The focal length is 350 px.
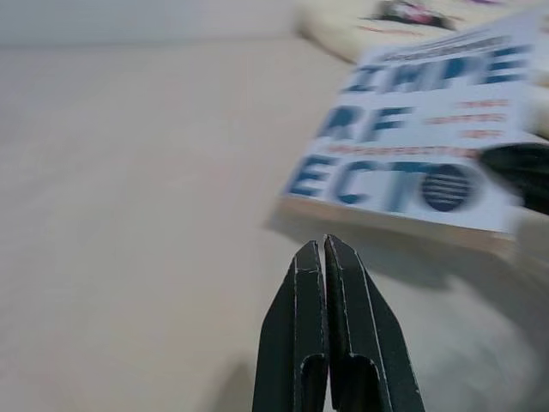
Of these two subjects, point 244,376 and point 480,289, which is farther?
point 480,289

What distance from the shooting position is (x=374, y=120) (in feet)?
0.85

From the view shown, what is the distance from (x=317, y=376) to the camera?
0.221ft

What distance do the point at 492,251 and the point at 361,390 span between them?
143 mm

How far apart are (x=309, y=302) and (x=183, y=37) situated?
2.920 feet

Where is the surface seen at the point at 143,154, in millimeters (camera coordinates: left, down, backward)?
(144, -53, -368)

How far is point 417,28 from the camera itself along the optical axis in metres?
0.82

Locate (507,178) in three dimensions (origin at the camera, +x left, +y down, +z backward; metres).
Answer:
(-0.119, -0.013, -0.182)

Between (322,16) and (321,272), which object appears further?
(322,16)

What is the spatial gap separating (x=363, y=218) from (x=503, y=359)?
0.352ft

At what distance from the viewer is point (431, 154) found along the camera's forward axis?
0.694 feet

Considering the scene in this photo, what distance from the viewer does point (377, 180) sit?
0.720 feet

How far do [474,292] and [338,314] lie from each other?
17.6 cm

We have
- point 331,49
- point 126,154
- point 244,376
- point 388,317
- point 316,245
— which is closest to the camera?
point 388,317

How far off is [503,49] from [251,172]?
217 mm

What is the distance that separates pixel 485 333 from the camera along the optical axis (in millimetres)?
194

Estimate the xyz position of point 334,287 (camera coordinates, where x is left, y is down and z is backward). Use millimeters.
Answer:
(-13, 19, -81)

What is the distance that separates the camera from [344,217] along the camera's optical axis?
0.739 feet

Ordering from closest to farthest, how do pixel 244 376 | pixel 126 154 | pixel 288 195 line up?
pixel 244 376, pixel 288 195, pixel 126 154

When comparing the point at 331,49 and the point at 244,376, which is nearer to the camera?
the point at 244,376

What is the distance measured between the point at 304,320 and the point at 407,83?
24.5 centimetres

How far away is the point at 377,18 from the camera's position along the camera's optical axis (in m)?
0.87

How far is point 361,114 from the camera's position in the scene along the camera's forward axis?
0.888ft
